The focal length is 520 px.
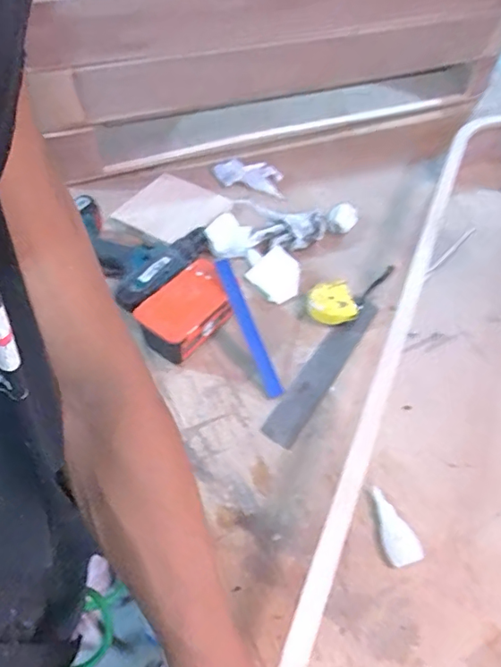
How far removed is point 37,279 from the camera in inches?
11.19

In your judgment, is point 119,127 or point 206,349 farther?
point 119,127

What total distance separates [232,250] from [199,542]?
1.818ft

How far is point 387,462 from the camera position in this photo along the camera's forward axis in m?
0.635

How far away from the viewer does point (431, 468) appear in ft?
2.086

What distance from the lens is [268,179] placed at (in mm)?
959

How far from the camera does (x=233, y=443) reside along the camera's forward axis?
2.096 ft

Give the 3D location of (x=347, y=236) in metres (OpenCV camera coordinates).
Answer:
(0.166, -0.166, 0.890)

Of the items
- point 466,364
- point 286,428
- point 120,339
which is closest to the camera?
point 120,339

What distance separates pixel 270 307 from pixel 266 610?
1.362 feet

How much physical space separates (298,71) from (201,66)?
0.247m

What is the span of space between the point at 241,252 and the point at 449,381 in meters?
0.373

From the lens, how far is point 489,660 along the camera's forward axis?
0.509m

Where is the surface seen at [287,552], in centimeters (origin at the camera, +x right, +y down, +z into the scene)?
(4.0, 23.7, 56.2)

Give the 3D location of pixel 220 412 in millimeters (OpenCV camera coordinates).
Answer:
(-39, 102, 672)

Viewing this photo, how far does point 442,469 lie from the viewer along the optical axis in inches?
25.04

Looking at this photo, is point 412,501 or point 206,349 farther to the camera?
point 206,349

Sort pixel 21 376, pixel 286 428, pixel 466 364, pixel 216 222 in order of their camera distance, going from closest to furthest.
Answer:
pixel 21 376 < pixel 286 428 < pixel 466 364 < pixel 216 222

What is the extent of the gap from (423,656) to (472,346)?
422mm

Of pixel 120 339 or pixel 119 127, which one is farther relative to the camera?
pixel 119 127

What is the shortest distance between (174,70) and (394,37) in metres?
0.427

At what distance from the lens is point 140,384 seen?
0.350 meters

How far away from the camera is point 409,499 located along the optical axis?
0.607 m
